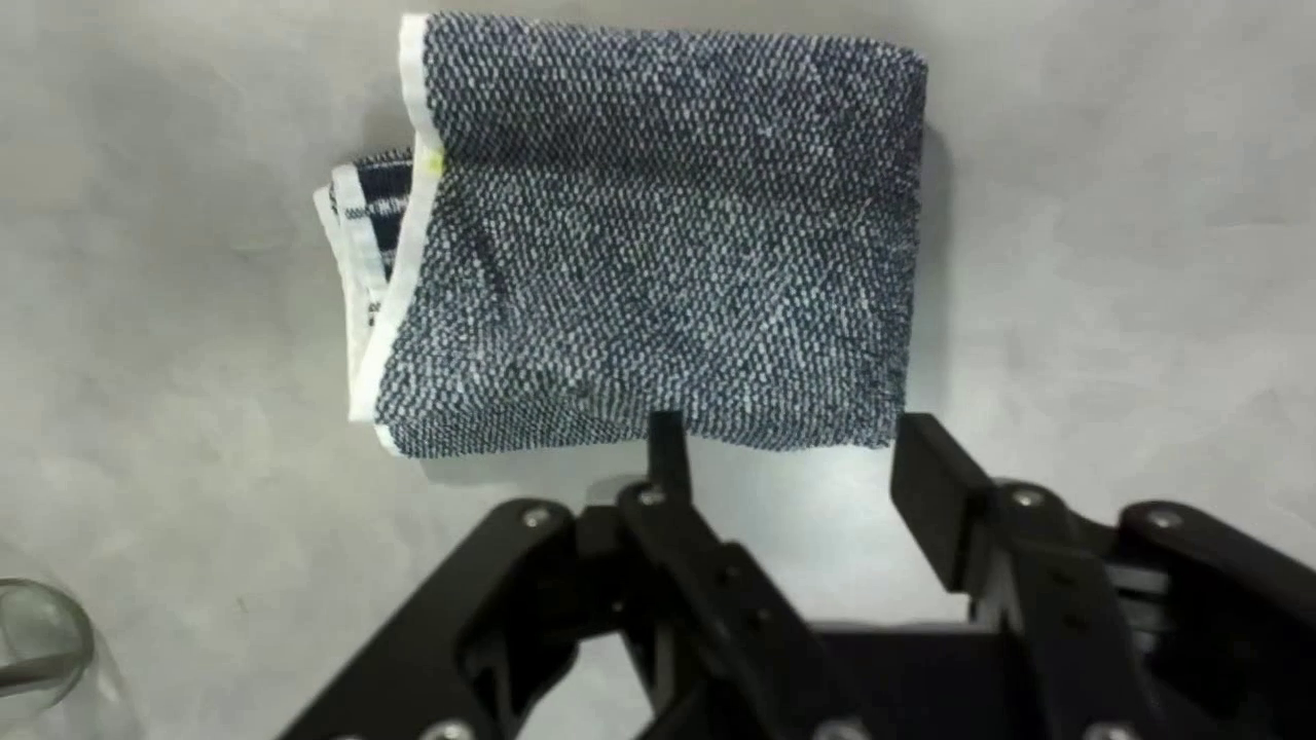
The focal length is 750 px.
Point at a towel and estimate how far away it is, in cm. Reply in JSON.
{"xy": [628, 243], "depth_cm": 26.6}
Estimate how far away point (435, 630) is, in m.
0.092
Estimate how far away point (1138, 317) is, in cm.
30.2
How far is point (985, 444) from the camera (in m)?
0.324
